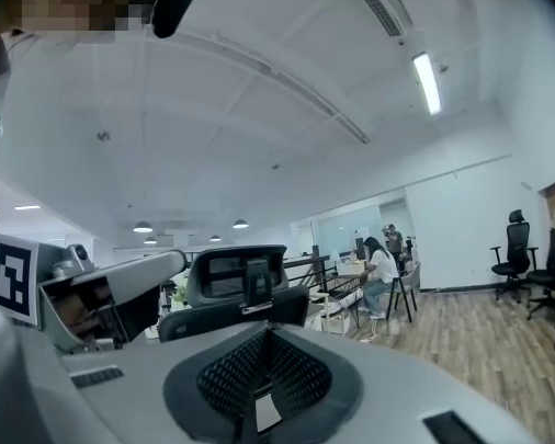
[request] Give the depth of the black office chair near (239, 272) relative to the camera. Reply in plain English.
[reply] Looking through the camera, the black office chair near (239, 272) is about 0.45 m away.
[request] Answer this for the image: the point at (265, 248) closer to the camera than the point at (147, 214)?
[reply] yes
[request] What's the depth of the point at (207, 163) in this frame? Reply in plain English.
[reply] From the viewpoint of this photo, the point at (207, 163) is 3.64 m away.
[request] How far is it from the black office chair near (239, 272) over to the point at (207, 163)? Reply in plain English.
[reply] From the black office chair near (239, 272) to the point at (207, 163) it is 3.85 m.
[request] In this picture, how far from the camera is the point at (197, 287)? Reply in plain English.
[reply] The estimated depth of the point at (197, 287) from the camera is 0.39 m.
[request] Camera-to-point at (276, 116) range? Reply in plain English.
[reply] From the lens, the point at (276, 116) is about 2.68 m away.
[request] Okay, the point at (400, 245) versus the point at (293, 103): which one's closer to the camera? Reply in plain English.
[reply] Looking at the point at (400, 245) and the point at (293, 103), the camera sits closer to the point at (293, 103).
